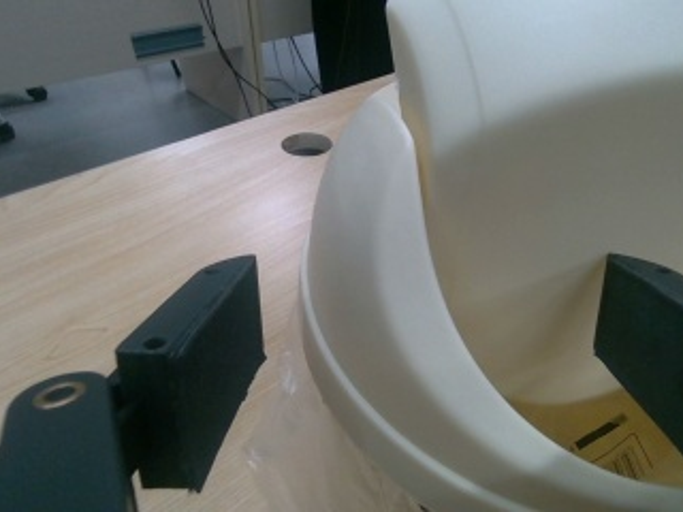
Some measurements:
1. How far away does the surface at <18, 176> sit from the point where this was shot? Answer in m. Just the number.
1.53
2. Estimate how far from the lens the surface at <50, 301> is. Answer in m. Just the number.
0.30
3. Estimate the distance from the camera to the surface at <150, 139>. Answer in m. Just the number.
1.73
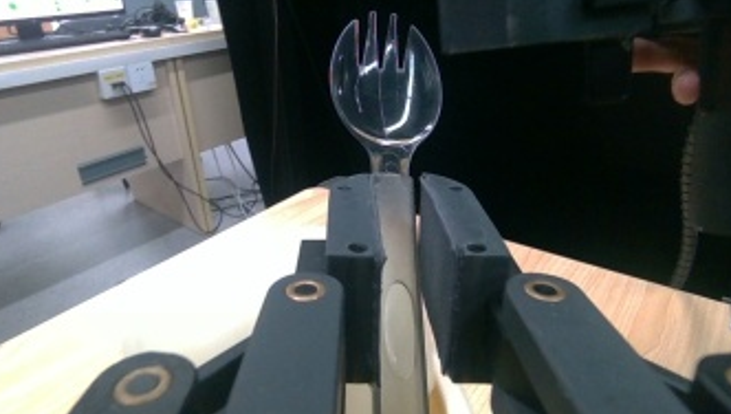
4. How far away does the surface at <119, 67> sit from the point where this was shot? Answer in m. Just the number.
1.38
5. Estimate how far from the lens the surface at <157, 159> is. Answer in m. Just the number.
1.58
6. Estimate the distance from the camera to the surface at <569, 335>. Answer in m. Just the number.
0.05
